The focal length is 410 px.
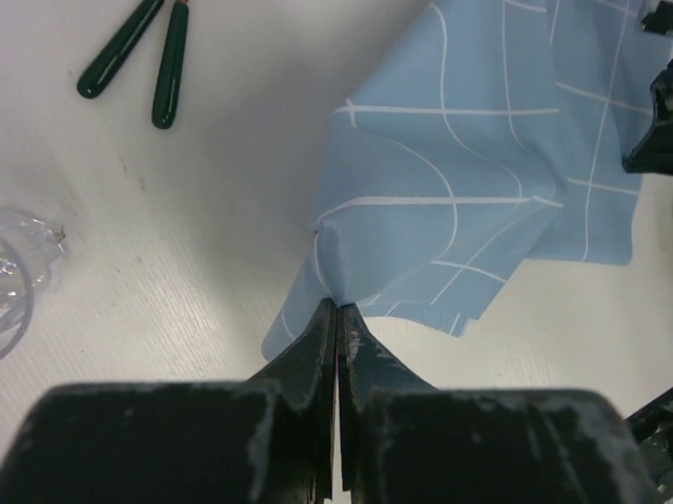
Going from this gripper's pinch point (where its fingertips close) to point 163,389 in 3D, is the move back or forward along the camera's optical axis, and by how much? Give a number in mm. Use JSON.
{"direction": "back", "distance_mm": 115}

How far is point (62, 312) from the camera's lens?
278mm

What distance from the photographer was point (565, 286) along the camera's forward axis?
0.422 metres

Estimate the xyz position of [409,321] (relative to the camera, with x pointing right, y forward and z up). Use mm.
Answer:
(60, 368, -63)

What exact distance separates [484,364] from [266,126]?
0.302 meters

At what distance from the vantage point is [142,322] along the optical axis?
0.296m

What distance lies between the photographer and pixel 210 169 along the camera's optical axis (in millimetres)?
293

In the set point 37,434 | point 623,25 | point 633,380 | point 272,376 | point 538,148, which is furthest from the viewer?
point 633,380

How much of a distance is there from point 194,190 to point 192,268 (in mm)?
57

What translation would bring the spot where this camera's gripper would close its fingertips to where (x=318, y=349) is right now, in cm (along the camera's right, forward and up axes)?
(-0.3, -5.4, -0.3)

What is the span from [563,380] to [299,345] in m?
0.446

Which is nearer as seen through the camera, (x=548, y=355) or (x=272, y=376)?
(x=272, y=376)

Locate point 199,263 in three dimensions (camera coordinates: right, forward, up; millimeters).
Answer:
(-106, 301, -9)

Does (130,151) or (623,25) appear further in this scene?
(623,25)

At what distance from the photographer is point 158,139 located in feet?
0.915

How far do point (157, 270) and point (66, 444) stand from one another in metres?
0.285

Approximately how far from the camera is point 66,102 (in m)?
0.258

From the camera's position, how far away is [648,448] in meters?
0.510

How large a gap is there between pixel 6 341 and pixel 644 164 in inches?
21.49

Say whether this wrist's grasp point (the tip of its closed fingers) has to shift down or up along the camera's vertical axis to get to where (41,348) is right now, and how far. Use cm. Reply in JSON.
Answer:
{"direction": "down", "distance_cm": 4.7}

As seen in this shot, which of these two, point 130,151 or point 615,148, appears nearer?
point 130,151

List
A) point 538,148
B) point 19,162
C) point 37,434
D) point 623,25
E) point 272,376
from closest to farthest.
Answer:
point 37,434 < point 272,376 < point 19,162 < point 538,148 < point 623,25

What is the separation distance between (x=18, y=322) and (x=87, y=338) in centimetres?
4.2

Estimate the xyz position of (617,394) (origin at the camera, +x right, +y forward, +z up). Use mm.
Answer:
(325, 479, -169)

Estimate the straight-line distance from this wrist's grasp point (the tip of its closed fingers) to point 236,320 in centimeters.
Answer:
19.0

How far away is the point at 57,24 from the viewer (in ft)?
0.820

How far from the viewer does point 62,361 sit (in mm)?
283
